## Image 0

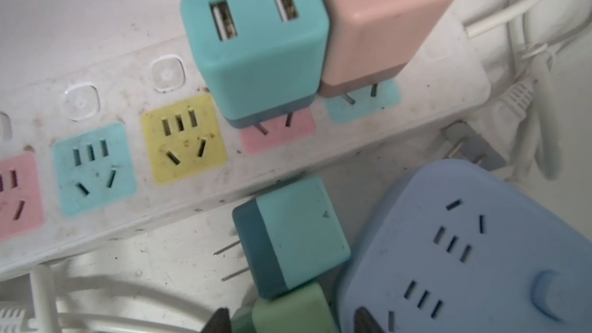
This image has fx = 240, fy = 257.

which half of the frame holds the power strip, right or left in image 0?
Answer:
Left
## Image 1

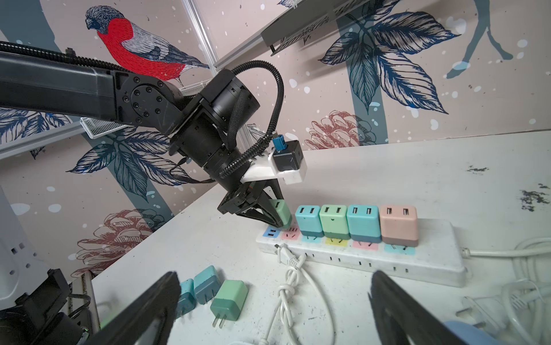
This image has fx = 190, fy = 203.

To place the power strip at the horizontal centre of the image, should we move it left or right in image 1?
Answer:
Left
